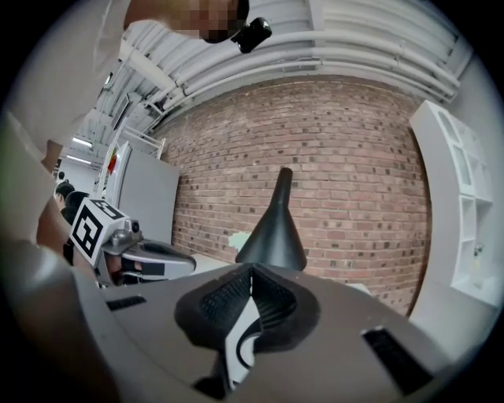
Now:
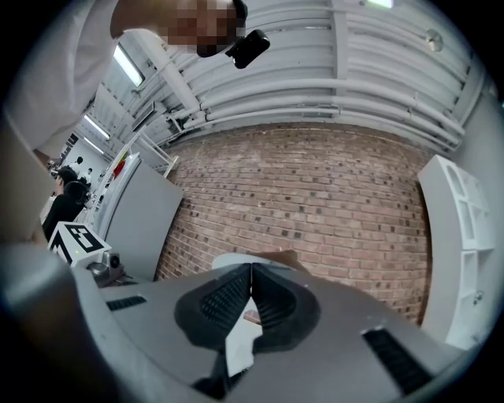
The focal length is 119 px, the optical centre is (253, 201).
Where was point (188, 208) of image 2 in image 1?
[187, 183]
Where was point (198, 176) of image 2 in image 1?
[190, 151]
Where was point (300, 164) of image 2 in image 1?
[288, 118]
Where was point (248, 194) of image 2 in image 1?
[242, 156]
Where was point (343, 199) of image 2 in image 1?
[335, 145]
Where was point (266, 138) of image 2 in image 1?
[250, 99]
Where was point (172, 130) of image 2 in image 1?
[152, 115]
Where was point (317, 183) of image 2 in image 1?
[307, 133]
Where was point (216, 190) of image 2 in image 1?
[209, 159]
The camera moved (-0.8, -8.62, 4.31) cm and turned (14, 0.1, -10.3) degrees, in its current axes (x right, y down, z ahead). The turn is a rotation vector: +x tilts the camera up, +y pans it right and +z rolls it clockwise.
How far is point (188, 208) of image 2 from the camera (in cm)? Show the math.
Same point in image 1: (187, 183)
Lens distortion: small
With the camera's turn undone = (187, 183) rotated by (-14, -0.1, 10.3) degrees = (190, 201)
Parallax in y = 201 - 208 = -7 px, too small to triangulate
Estimated depth ≈ 106.7 cm
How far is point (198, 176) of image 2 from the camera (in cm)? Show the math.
Same point in image 1: (190, 151)
Lens distortion: too large to triangulate
Estimated depth ≈ 122.1 cm
